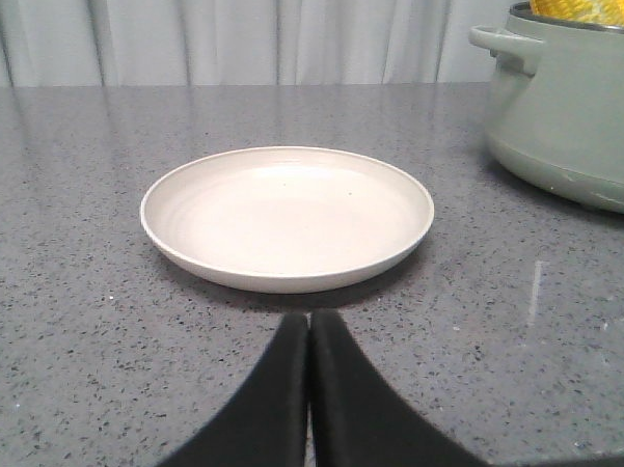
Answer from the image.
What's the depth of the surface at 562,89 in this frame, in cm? about 36.2 cm
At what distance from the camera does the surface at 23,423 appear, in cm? about 21.9 cm
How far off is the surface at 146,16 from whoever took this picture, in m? about 0.692 m
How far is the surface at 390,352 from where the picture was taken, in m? about 0.260 m
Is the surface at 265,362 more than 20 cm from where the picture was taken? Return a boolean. false
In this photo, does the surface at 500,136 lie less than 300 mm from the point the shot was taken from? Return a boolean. false
